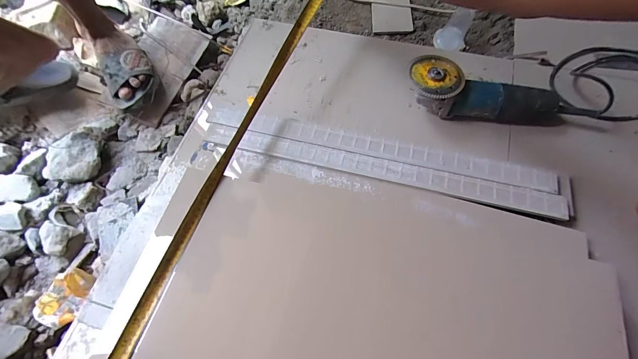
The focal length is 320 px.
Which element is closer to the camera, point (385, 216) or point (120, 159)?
point (385, 216)

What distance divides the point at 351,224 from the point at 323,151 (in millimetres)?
132

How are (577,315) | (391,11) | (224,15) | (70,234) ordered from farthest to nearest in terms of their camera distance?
1. (224,15)
2. (391,11)
3. (70,234)
4. (577,315)

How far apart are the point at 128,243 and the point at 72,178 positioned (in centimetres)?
32.7

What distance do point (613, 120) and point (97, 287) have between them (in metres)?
0.888

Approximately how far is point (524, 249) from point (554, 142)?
0.734 ft

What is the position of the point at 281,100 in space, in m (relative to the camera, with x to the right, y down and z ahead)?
(-0.076, -0.161, 0.644)

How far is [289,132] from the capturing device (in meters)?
0.557

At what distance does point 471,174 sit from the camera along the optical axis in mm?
506

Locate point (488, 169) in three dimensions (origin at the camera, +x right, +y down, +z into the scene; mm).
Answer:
(273, -16, 508)

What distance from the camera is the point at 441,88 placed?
53.5 cm

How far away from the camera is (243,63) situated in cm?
69.7

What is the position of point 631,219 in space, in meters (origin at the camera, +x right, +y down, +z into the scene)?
(0.493, 0.063, 0.499)

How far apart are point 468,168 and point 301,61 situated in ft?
1.339

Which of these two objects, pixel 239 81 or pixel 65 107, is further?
pixel 65 107

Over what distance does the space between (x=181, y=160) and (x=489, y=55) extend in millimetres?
676

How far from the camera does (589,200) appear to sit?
1.690 ft

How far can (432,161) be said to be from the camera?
518mm

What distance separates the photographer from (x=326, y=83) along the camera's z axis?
663 mm

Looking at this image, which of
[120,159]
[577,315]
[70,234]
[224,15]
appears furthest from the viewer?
[224,15]

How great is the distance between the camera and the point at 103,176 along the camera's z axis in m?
0.692

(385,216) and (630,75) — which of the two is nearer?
(385,216)

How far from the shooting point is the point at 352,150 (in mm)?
536
